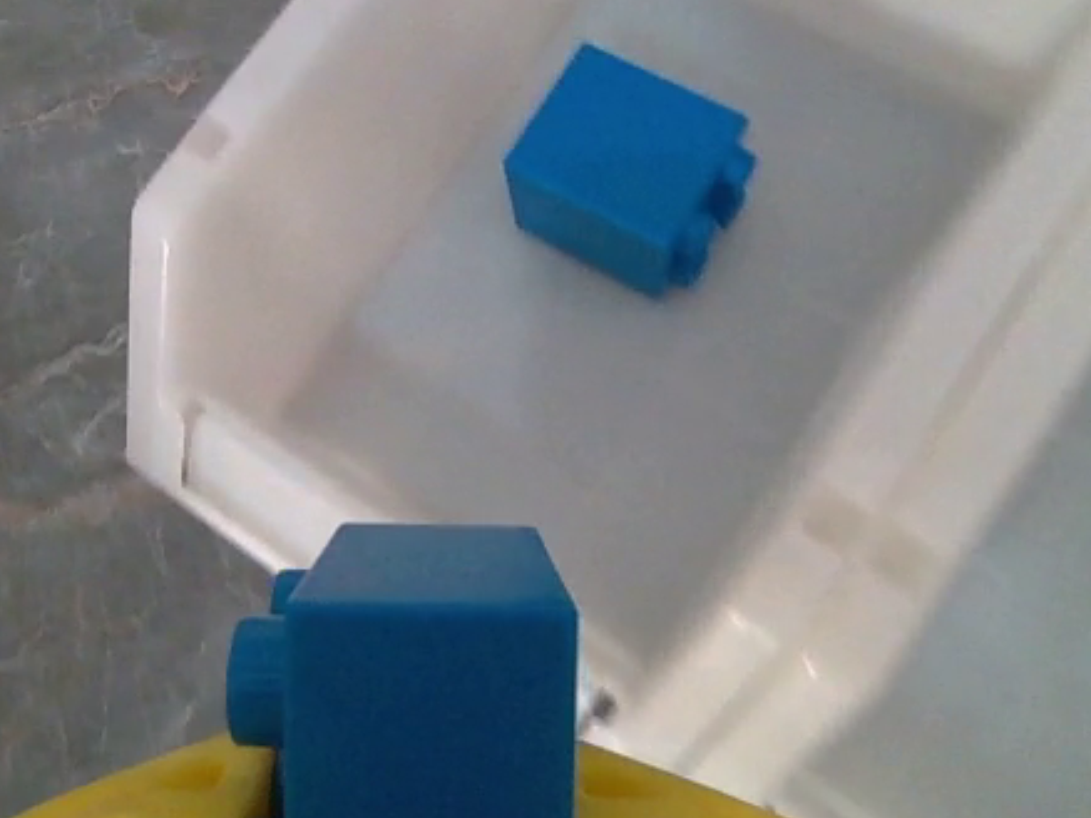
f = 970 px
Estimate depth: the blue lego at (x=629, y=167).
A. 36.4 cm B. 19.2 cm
B
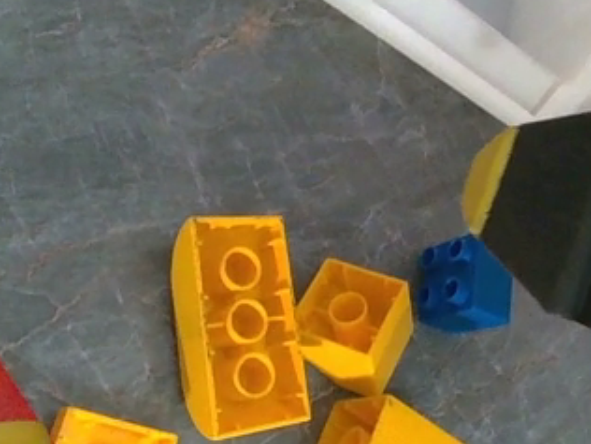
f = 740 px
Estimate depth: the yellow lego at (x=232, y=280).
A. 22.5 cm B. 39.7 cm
A
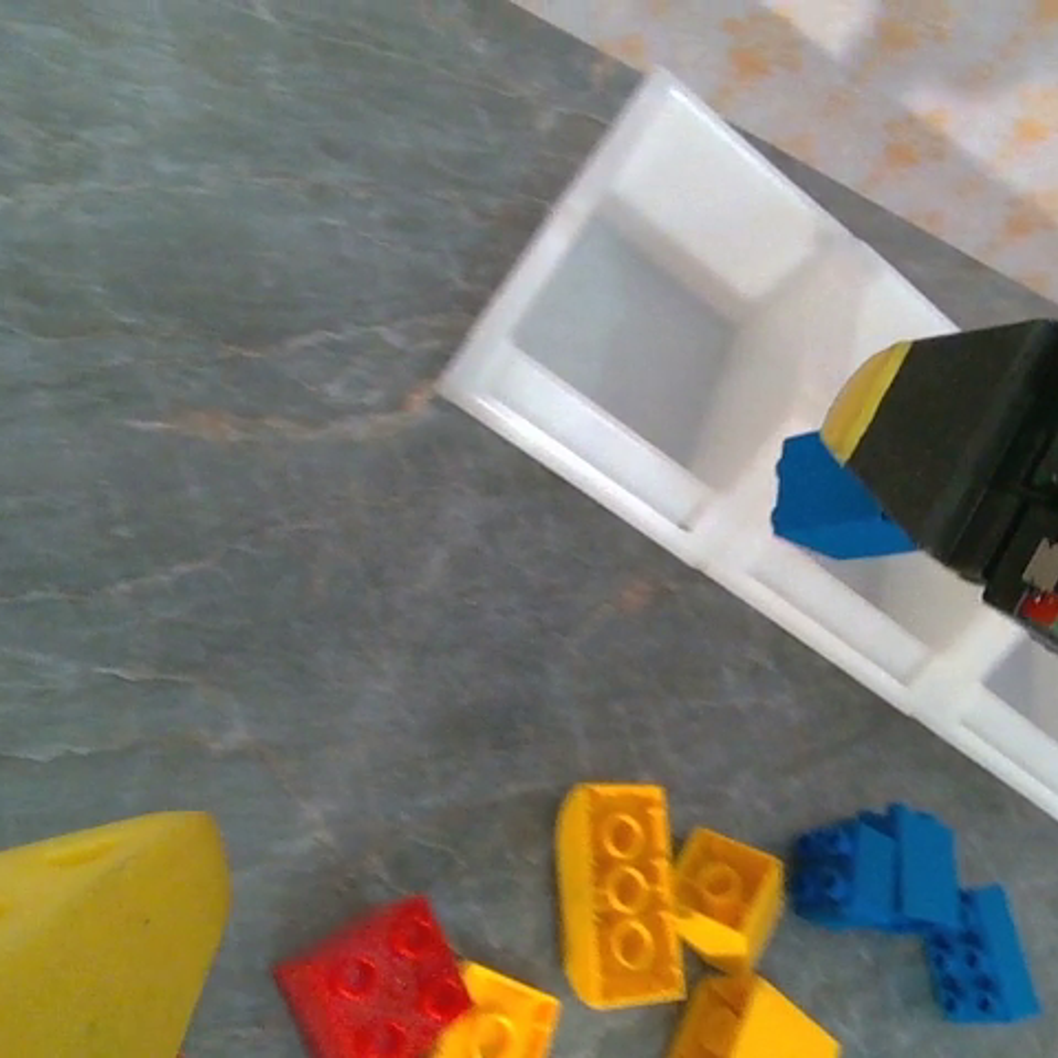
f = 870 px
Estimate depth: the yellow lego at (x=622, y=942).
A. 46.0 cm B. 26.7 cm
B
